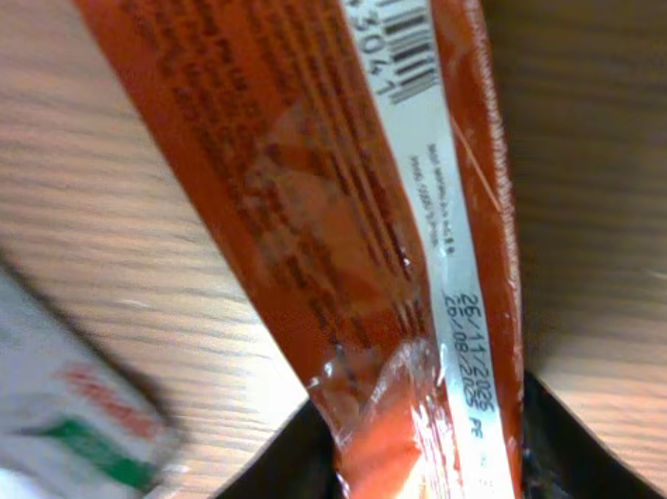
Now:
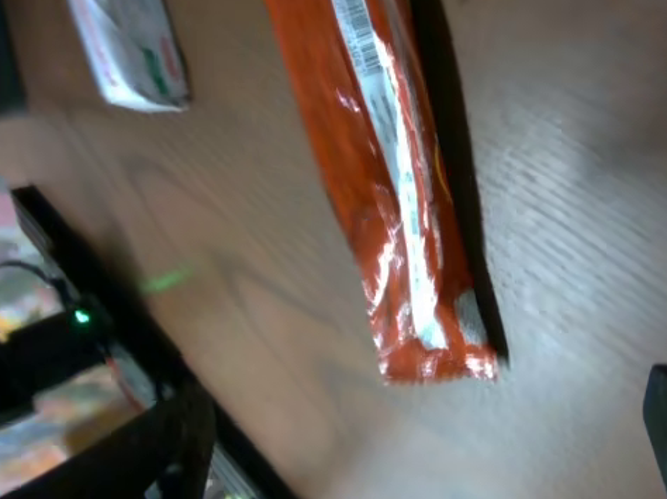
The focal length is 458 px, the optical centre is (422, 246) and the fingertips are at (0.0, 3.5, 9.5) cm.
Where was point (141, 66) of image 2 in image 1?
[70, 467]
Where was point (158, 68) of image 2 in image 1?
[106, 446]
